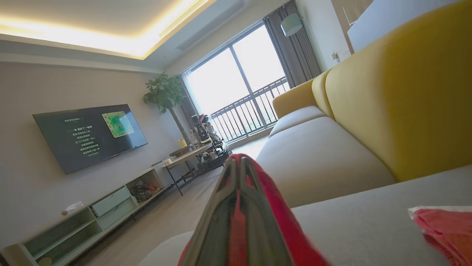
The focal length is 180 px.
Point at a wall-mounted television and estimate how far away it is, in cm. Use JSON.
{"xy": [90, 135], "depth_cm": 232.6}
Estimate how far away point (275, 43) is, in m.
3.54
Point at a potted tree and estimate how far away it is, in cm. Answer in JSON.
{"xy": [164, 92], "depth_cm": 353.7}
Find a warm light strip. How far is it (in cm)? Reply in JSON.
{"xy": [73, 32], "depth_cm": 231.3}
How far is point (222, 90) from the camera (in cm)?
428.0
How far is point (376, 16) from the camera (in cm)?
96.2
